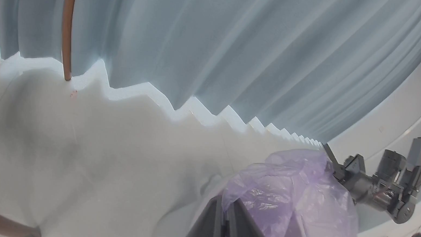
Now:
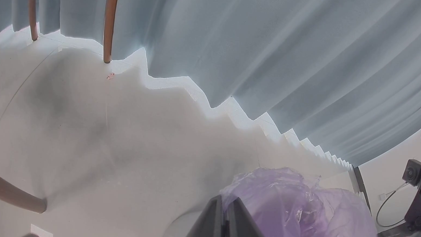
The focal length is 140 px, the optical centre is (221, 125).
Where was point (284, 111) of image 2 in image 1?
[245, 103]
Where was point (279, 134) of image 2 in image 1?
[244, 124]
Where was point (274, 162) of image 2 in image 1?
[243, 151]
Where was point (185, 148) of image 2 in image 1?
[156, 153]
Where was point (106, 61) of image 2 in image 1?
[67, 79]
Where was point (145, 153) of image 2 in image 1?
[119, 164]
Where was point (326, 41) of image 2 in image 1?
[275, 35]
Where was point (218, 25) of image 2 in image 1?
[172, 31]
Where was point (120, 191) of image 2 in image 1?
[103, 205]
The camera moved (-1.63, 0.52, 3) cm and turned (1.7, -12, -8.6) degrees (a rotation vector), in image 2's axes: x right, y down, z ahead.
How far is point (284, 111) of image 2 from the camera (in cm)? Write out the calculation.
Same point in image 1: (245, 103)
Lens distortion: small
With the camera's turn undone = (245, 103) rotated by (-1.7, 12, 8.6) degrees = (279, 112)
Shift in x = 279 − 284 = -5 px, too small to triangulate
Depth by eye ≈ 58.2 cm
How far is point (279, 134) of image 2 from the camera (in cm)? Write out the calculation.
Same point in image 1: (244, 124)
Lens distortion: small
With the camera's turn undone = (244, 124) rotated by (-1.7, 12, 8.6) degrees = (275, 134)
Shift in x = 275 − 279 = -4 px, too small to triangulate
Depth by eye ≈ 67.6 cm
